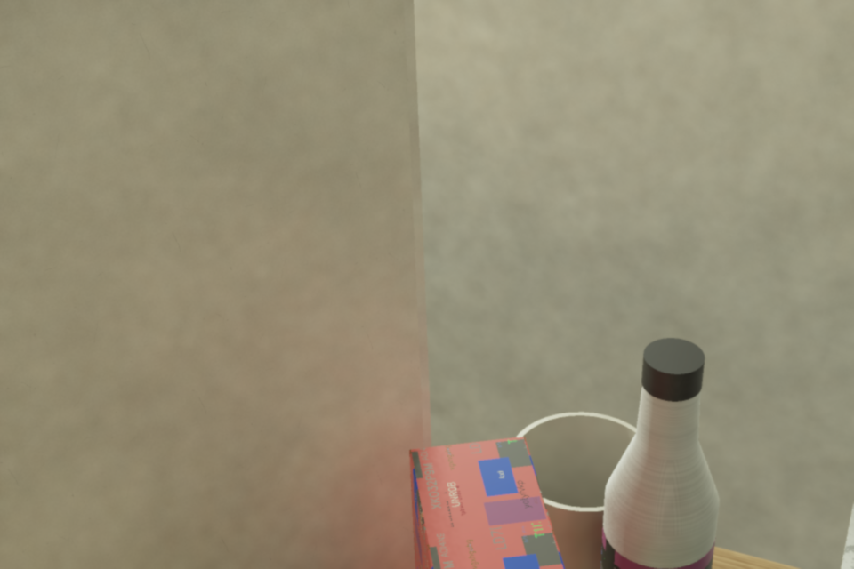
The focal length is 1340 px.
[request] Find the distance between the bottle at (664, 472) and the camera. Measure in inches. A rough figure will do.
[reply] The camera sees the bottle at (664, 472) at a depth of 27 in.
[request] Tell me the distance between the camera and the spot at (191, 184). Measure in inches. A rough figure will do.
[reply] The range from the camera to the spot at (191, 184) is 23 in.
[request] Distance from the spot at (560, 264) to the bottle at (664, 472), in inches? A rough figure will do.
[reply] A straight line from the bottle at (664, 472) to the spot at (560, 264) would be 20 in long.
[request] For the spot at (220, 566) and the spot at (586, 120), whose distance to the camera is larger?
[reply] Depth comparison of the spot at (220, 566) and the spot at (586, 120): the farther is the spot at (586, 120).
[request] Find out if the spot at (177, 415) is farther than 20 in from the camera
True or false?
[reply] True
[request] Estimate depth: the spot at (540, 428). Measure in inches. A rough figure will do.
[reply] In this image, the depth of the spot at (540, 428) is roughly 33 in.
[request] Determine the distance from the spot at (177, 415) to the spot at (191, 184). Measure in inches. A rough figure will do.
[reply] Between the spot at (177, 415) and the spot at (191, 184), the distance is 5 in.
